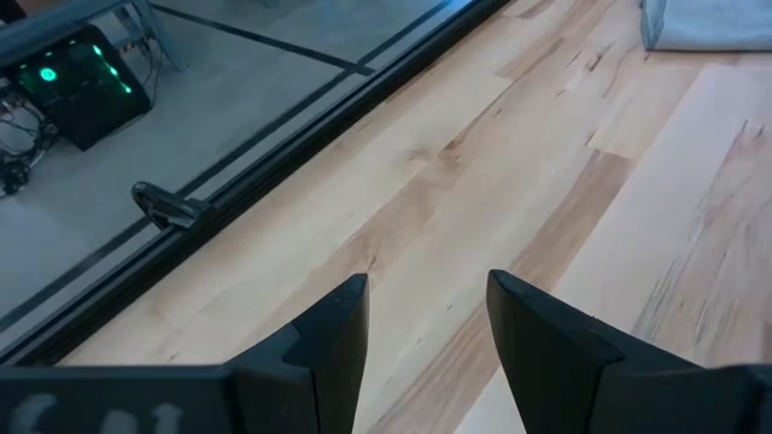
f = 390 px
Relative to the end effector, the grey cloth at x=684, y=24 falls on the right.
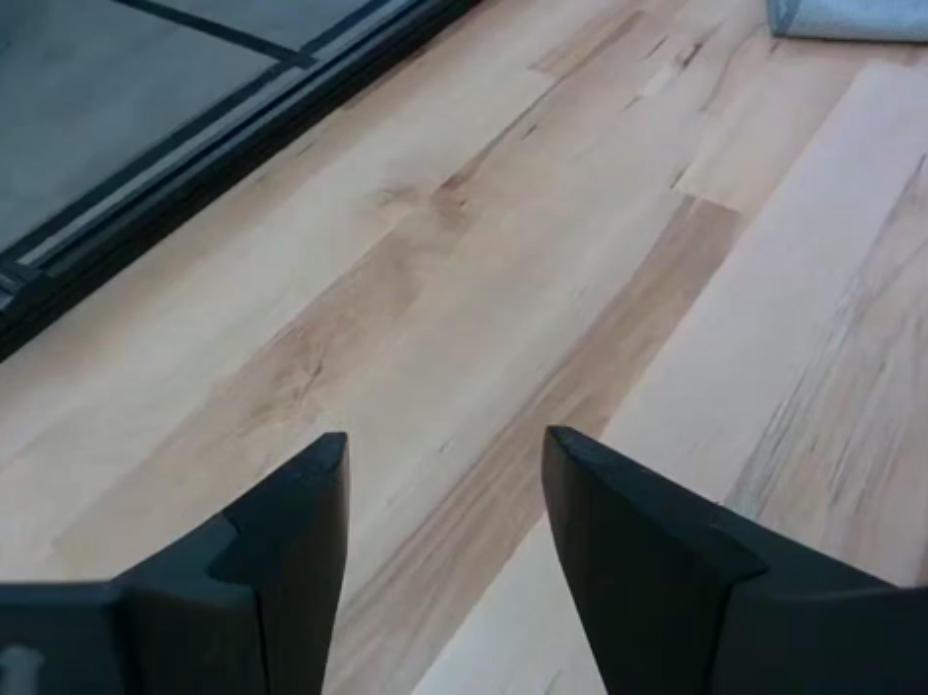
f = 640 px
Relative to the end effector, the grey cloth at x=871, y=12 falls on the right.
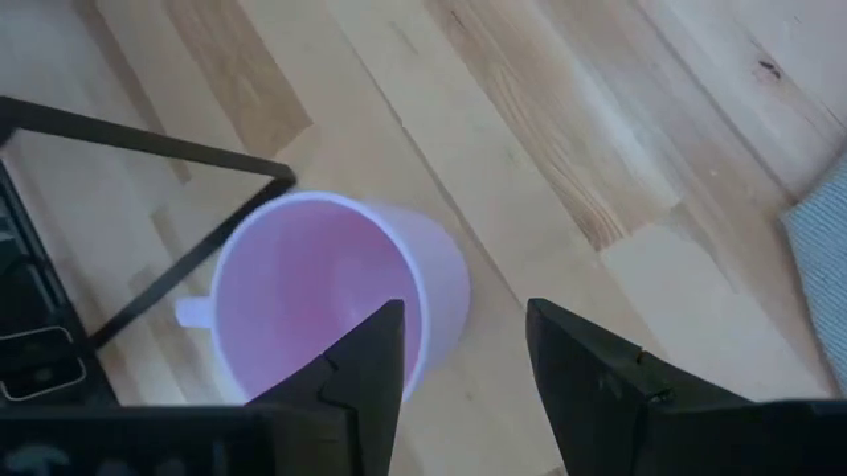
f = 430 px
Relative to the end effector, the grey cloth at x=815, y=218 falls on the right.
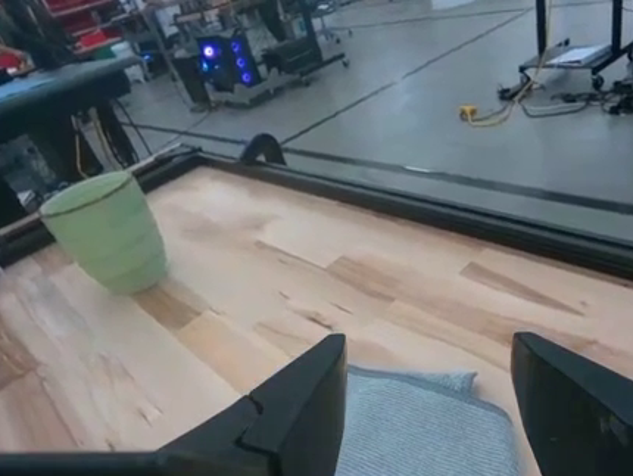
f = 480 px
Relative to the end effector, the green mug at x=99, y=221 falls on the left.
